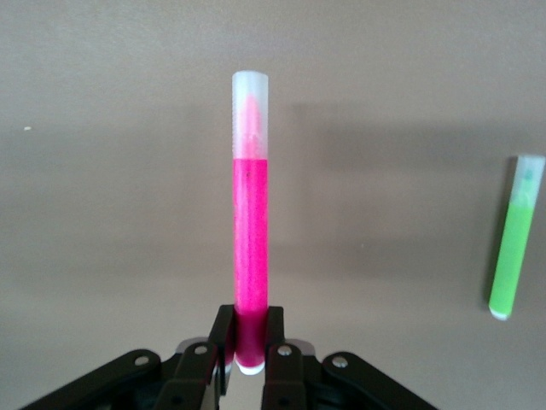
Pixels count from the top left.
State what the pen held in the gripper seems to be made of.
plastic

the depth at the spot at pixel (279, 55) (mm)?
218

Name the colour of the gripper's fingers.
black

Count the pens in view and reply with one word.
two

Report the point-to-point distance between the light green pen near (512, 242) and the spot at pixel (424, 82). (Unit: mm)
138

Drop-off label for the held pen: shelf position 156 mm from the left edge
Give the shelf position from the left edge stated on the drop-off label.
156 mm

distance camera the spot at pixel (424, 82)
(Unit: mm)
219

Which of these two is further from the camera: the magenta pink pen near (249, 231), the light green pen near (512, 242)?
light green pen

